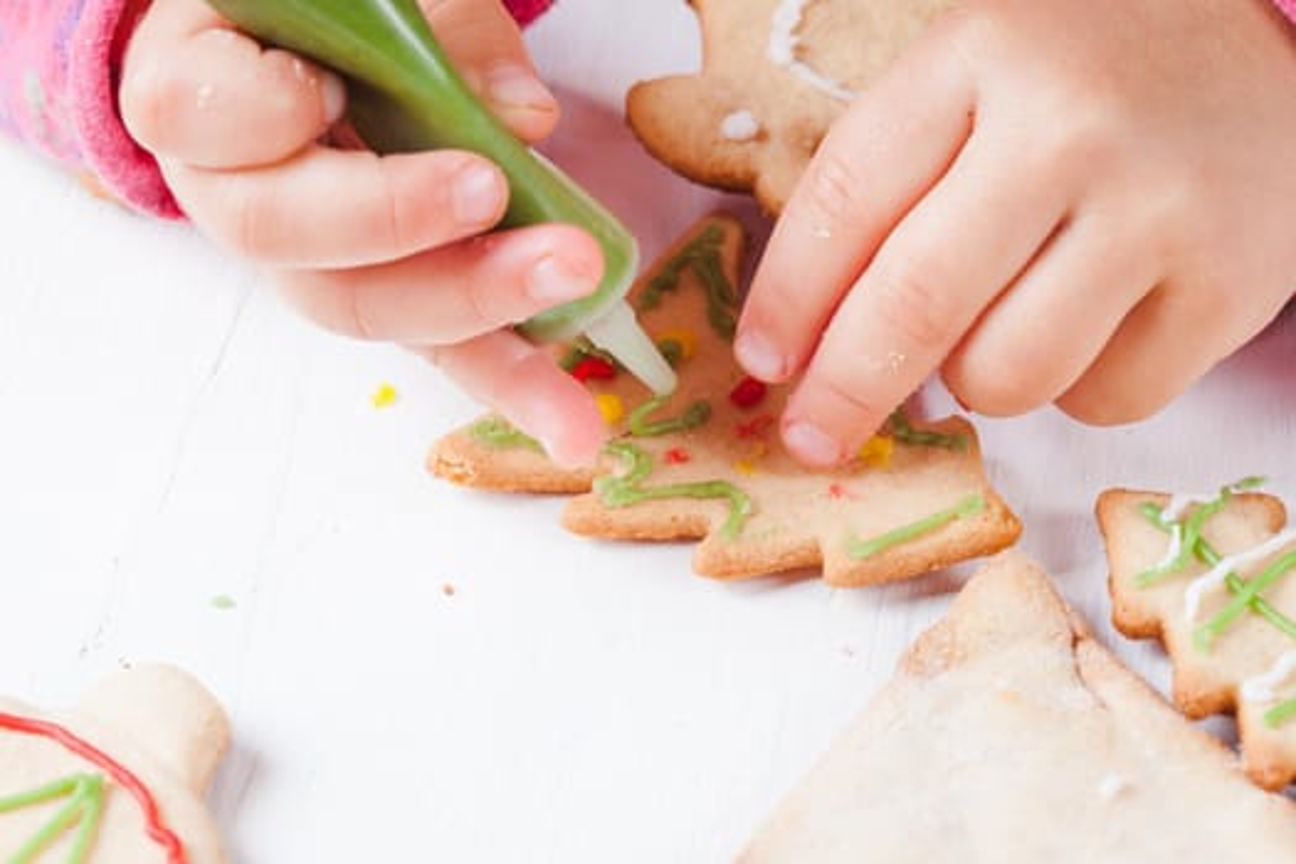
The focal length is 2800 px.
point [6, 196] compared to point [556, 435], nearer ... point [556, 435]
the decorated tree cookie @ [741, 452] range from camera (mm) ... 376
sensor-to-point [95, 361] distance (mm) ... 394
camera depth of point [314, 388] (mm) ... 390
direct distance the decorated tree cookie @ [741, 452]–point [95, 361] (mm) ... 93
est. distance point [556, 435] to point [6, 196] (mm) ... 108
